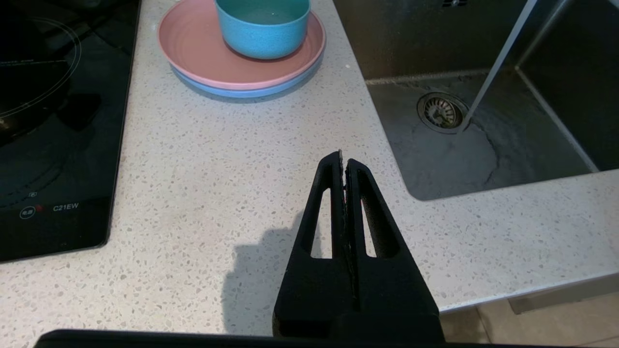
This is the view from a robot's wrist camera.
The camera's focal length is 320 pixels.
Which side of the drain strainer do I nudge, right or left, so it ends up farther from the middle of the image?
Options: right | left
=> left
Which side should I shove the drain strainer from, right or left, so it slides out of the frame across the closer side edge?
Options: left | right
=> left
